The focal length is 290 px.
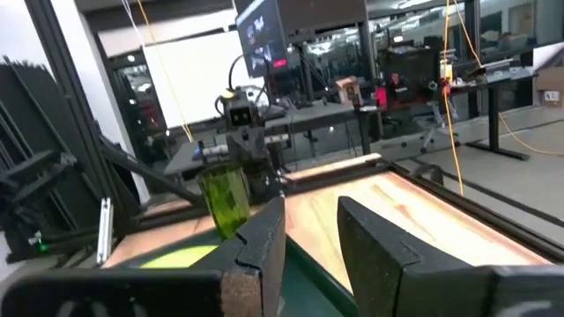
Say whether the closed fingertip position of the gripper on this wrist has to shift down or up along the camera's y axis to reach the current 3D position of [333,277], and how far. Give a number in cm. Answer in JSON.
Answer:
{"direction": "down", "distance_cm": 14.9}

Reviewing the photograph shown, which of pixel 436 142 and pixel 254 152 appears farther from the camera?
pixel 436 142

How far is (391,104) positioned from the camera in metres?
2.318

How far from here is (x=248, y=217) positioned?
1.857ft

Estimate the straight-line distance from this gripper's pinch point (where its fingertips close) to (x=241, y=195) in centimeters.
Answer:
44.8

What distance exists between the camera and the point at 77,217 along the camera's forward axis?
2491 mm

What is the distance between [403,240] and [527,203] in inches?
100.25

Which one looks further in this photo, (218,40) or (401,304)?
(218,40)

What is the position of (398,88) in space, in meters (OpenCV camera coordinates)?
(0.872, -0.550, 2.259)

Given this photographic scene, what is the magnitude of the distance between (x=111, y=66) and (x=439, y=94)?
3.456 m

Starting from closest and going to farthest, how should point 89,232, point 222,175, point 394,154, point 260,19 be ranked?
1. point 222,175
2. point 89,232
3. point 260,19
4. point 394,154

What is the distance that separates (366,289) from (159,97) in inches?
134.45

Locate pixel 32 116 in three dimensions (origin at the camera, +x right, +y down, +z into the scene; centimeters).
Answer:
(-218.6, -35.2, 241.5)

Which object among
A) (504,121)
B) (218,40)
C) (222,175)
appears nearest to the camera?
(222,175)

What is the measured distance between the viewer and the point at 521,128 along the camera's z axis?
11.494 ft

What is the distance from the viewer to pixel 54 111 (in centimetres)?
268.0

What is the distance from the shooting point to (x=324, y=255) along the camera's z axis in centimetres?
48.7

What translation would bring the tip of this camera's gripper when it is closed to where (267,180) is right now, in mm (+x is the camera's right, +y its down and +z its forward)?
(-68, 42, 682)

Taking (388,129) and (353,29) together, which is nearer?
(353,29)

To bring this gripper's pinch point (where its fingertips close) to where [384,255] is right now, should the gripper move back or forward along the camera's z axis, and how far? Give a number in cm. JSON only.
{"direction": "back", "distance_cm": 4.2}

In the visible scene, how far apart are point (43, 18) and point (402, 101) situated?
2.236 m

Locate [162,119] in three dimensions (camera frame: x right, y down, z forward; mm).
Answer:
(-1411, -435, 3201)

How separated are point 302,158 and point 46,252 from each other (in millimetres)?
3202

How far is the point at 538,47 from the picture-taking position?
4.092 m

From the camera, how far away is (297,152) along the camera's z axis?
12.421ft

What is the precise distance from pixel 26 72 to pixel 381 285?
353.3 centimetres

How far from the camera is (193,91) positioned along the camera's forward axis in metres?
3.151
